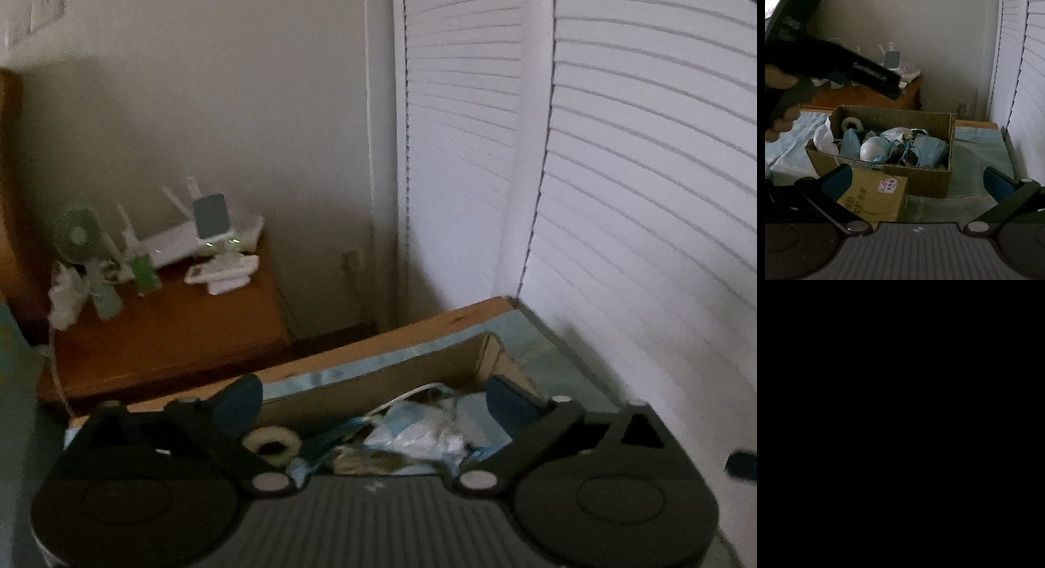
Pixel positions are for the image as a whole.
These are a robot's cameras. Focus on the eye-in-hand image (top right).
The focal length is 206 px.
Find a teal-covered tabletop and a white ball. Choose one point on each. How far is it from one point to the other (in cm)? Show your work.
Teal-covered tabletop: pixel (980, 151), depth ~ 37.5 cm
White ball: pixel (873, 149), depth ~ 28.5 cm
Difference across the image ~ 18.1 cm
Depth difference = 37.5 - 28.5 = 9.0 cm
Straight-line distance = sqrt(difference across the image**2 + depth difference**2) = sqrt(18.1**2 + 9.0**2) = 20.2 cm
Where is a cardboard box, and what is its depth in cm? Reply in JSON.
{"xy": [880, 175], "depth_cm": 24.8}
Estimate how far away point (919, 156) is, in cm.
29.5
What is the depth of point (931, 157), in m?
0.295
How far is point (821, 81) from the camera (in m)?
0.841
